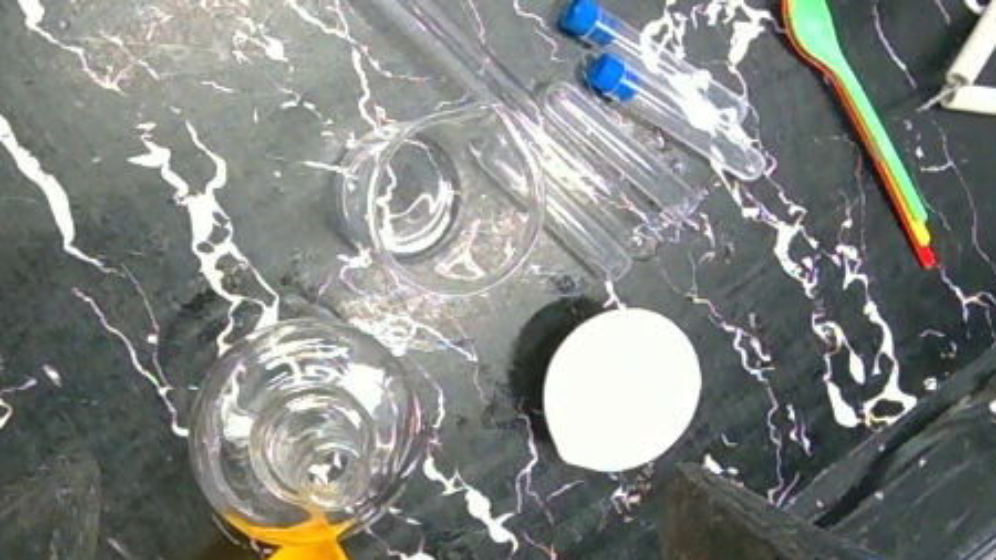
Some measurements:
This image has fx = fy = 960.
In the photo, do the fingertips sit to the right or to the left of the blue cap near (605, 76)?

left

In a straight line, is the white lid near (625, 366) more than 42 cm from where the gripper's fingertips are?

no

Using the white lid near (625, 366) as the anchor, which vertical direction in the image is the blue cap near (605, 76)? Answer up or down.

up

